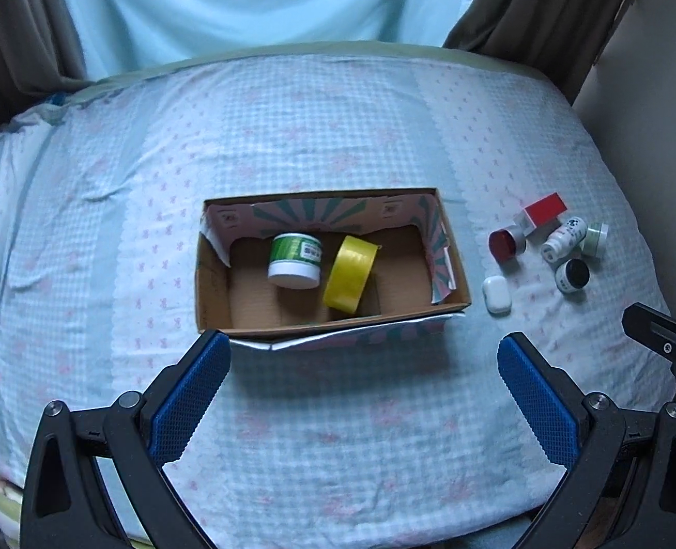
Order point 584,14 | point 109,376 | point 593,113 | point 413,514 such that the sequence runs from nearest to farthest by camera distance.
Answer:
point 413,514, point 109,376, point 584,14, point 593,113

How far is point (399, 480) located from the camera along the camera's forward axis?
34.9 centimetres

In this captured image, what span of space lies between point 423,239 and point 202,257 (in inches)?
12.13

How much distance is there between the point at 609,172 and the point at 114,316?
1097mm

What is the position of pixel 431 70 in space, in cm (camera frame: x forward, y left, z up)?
(60.8, -21.1, 47.3)

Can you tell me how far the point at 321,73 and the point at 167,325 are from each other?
0.574 m

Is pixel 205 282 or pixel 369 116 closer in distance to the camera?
pixel 205 282

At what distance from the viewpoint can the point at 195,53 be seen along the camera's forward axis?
774 millimetres

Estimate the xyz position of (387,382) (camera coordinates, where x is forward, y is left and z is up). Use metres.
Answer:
(0.400, -0.063, -0.144)

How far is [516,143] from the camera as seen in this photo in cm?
55.0

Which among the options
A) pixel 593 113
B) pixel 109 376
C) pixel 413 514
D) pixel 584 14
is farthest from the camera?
pixel 593 113

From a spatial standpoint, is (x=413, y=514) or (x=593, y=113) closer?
(x=413, y=514)

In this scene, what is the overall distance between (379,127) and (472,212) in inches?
9.15

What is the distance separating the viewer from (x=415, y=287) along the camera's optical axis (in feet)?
1.454

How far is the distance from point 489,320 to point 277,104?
0.546 m

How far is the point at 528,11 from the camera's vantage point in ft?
1.654

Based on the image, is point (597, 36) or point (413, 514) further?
point (597, 36)

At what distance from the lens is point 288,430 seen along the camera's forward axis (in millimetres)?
370

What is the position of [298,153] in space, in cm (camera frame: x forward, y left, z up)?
(51.4, 6.9, 20.6)

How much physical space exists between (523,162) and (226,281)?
23.02 inches

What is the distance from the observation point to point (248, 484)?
34.0 cm

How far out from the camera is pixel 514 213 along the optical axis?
0.498 meters

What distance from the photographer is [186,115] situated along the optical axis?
1.768ft
